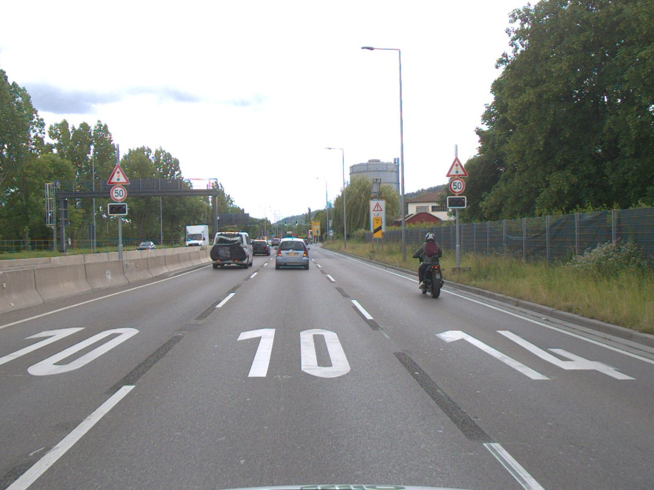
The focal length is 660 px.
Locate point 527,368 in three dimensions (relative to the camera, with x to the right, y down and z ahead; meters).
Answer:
(2.40, 1.42, 7.95)

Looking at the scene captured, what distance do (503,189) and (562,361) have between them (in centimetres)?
2661

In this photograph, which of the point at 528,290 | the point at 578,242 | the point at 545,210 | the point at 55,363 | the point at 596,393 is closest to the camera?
the point at 596,393

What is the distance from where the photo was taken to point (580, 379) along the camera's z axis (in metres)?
7.39

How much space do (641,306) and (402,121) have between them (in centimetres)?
2497

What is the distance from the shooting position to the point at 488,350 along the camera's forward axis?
9161mm

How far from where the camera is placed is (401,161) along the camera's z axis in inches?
1400

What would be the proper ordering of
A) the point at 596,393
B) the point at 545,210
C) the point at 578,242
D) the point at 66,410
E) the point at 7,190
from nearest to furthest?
the point at 66,410 < the point at 596,393 < the point at 578,242 < the point at 545,210 < the point at 7,190

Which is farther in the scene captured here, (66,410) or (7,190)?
(7,190)

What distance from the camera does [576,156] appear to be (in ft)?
99.7

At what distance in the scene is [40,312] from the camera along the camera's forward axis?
13.6 m

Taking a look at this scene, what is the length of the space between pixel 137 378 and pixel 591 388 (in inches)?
191

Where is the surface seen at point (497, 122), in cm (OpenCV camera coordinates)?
(1015, -696, 3944)

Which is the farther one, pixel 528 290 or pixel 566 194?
pixel 566 194

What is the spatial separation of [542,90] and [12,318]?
26014 mm

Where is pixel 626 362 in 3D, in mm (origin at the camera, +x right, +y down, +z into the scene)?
(3797, 1423, 8434)

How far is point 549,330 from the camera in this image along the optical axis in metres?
11.5

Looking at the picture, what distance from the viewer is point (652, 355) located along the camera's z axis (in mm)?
8958

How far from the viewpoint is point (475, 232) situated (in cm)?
3378

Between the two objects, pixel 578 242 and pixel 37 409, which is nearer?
pixel 37 409

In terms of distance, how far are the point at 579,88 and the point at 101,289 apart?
2422 centimetres

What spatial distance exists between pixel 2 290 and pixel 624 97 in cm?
2822

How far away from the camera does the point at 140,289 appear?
20340 millimetres
